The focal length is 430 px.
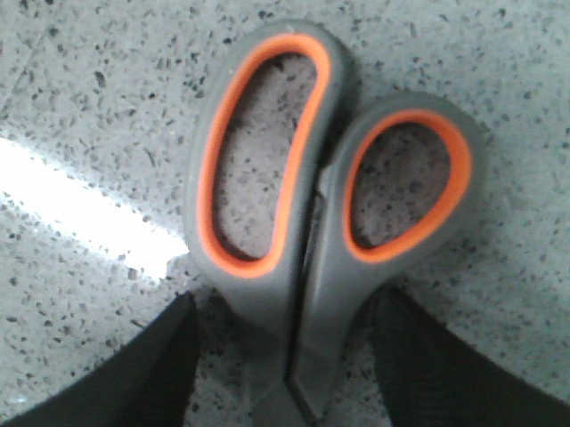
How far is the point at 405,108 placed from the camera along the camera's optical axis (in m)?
0.114

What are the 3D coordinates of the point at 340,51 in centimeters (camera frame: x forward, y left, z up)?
(11.2, -1.3, 3.9)

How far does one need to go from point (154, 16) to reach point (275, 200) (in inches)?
2.37

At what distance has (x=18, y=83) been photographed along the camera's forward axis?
119 millimetres

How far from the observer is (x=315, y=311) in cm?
11.8

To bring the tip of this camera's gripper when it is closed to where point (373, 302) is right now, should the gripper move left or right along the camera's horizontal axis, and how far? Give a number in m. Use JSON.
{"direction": "right", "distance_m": 0.024}

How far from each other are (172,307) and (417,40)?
0.098 meters

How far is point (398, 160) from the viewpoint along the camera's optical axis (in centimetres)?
12.5

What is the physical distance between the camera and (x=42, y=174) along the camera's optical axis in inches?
4.74

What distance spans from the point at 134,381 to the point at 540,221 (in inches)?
4.59

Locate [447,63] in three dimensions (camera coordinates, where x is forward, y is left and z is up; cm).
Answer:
(12.5, -4.5, 4.0)

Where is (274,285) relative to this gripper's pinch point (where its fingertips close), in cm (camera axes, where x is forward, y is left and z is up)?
(-0.2, 0.4, 1.0)

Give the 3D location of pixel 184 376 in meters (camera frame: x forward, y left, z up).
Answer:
(0.097, 0.023, -0.038)

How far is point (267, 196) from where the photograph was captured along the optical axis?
124mm

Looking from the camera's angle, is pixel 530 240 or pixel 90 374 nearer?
pixel 90 374

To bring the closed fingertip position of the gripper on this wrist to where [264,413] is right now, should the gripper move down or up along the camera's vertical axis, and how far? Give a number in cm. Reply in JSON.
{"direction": "down", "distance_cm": 2.6}

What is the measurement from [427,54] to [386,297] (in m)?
0.070

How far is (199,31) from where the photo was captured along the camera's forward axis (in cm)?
12.1

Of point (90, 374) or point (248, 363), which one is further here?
point (248, 363)

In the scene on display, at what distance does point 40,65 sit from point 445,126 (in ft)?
0.360

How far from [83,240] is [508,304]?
12.4cm

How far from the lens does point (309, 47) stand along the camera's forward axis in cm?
11.1

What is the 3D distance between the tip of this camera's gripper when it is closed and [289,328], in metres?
0.002

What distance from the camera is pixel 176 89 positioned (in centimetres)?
12.1
